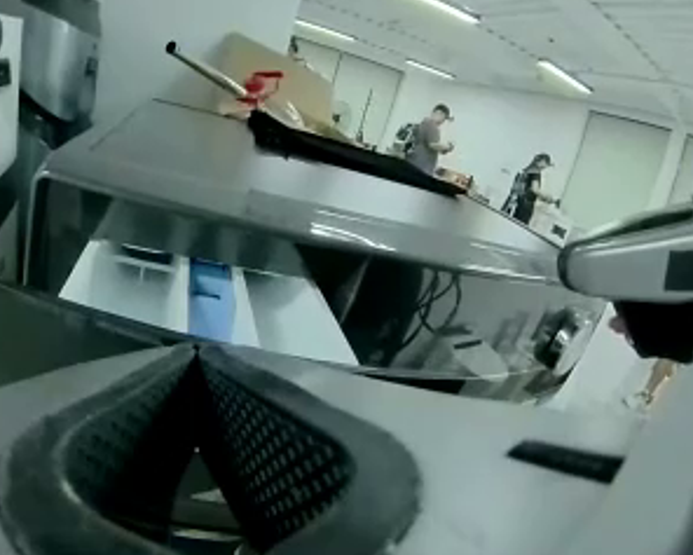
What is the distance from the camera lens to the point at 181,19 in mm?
1060

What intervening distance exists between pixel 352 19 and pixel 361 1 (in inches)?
18.41

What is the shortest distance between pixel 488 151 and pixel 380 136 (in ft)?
5.28

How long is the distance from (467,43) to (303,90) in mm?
3908

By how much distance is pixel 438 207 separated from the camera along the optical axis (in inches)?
17.34

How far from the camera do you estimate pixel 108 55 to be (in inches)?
39.10

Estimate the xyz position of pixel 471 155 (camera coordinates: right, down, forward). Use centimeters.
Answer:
(194.8, -169.3, 538.9)

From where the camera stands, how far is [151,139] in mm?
266

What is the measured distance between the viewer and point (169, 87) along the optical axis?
3.944 ft

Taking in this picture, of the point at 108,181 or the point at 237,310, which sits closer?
the point at 108,181

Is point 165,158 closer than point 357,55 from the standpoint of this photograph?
Yes

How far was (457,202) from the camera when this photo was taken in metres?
0.54

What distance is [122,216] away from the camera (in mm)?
166

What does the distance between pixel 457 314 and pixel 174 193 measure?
0.22 metres

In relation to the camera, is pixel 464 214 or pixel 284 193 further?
pixel 464 214

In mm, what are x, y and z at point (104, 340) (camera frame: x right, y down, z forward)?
(-80, 27, 106)

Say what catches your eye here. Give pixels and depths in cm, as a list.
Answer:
- detergent drawer [195,286]: 21.0 cm

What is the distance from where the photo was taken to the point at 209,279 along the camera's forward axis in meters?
0.22
